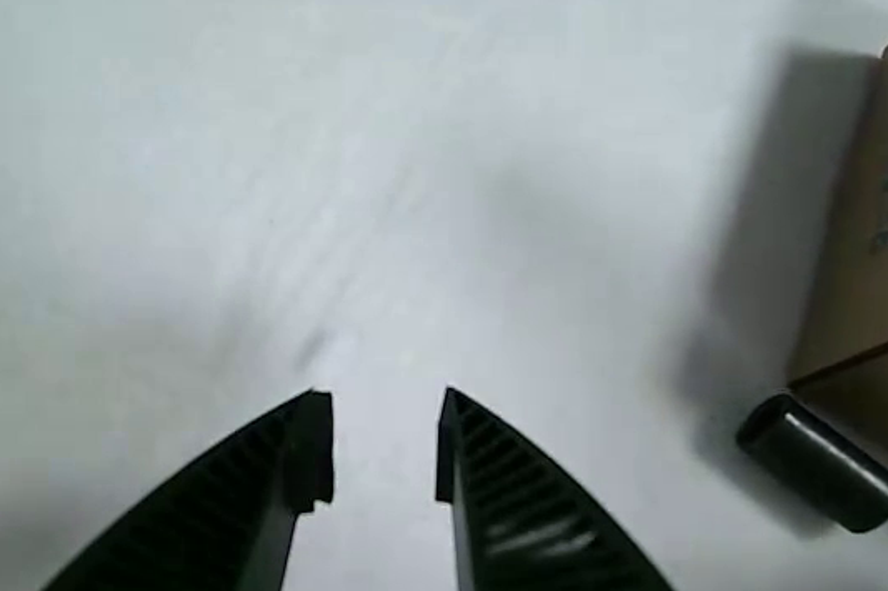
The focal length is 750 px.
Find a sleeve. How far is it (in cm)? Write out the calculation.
Pixel: (820, 466)
Endpoints: (799, 495), (843, 437)
Size in the image = √((843 - 799)² + (495 - 437)²) = 73 px
Real size ≈ 1.8 cm
Distance = focal length · real size / size in the image = 750 · 1.8 / 73 = 18.5 cm
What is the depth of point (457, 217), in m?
0.207
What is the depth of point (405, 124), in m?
0.217
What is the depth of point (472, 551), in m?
0.090
